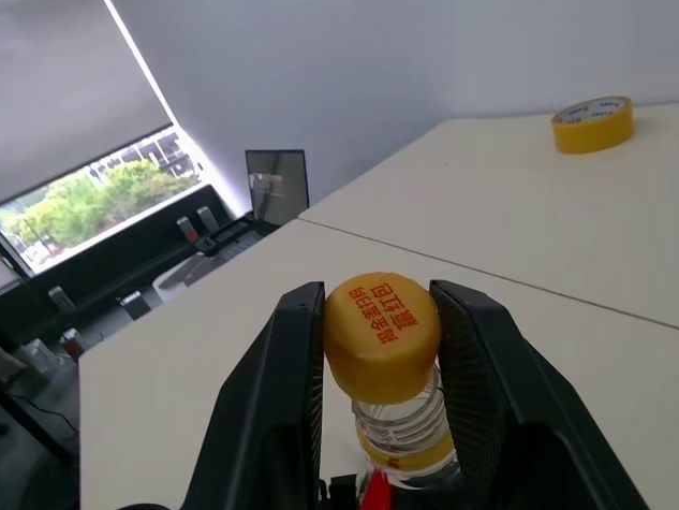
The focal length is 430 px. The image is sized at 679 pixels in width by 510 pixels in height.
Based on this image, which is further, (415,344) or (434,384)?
(434,384)

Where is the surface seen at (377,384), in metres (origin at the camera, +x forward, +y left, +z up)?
(0.085, -0.008, -0.026)

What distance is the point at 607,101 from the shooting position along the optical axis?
0.47 metres

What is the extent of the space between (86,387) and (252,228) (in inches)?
21.58

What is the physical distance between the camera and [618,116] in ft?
1.46

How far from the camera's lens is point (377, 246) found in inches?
19.60

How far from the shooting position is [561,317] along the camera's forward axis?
300mm

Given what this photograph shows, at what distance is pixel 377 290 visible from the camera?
0.303 ft

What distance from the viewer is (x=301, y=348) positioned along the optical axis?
0.226ft

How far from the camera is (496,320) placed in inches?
2.95

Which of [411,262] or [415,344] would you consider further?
[411,262]

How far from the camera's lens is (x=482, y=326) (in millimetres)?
73

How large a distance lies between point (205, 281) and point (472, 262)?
1.259 ft

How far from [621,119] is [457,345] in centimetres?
48.8

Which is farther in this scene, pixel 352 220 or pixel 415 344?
pixel 352 220

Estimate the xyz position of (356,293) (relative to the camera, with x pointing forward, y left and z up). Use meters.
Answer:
(0.093, -0.004, -0.008)

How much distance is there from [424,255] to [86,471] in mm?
367

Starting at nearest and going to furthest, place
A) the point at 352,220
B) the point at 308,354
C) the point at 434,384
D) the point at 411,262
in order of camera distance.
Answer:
the point at 308,354 < the point at 434,384 < the point at 411,262 < the point at 352,220

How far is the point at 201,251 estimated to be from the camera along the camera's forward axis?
0.97 metres

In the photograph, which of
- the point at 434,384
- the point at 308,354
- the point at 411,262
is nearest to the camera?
the point at 308,354

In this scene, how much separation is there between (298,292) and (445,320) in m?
0.03

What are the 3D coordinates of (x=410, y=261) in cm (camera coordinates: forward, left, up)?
(44.2, -7.4, -0.7)
